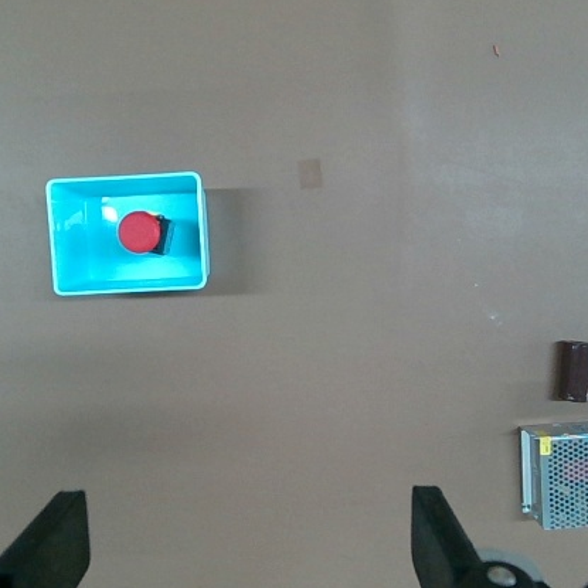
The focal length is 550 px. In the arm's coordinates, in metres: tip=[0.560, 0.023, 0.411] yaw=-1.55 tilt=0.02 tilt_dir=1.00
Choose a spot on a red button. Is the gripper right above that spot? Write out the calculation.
Red button: pixel (139, 227)
Spot straight below the gripper: (285, 322)
Gap right in the picture ≈ -0.129 m
Gap up in the picture ≈ 0.100 m
Picture right, in the arm's axes = (cos(yaw), sin(yaw)) = (cos(-1.55), sin(-1.55)) = (0.021, -1.000)
Picture up, in the arm's axes = (-sin(yaw), cos(yaw)) = (1.000, 0.021)
Move = gap right · picture right + gap up · picture up = -0.129 · (0.021, -1.000) + 0.100 · (1.000, 0.021) = (0.097, 0.131) m
New position = tip + move = (0.560, 0.023) + (0.097, 0.131) = (0.657, 0.154) m
Distance to move = √(0.097² + 0.131²) = 0.163 m
Lined up (within 0.02 m)? 0.163 ≥ 0.02, so no
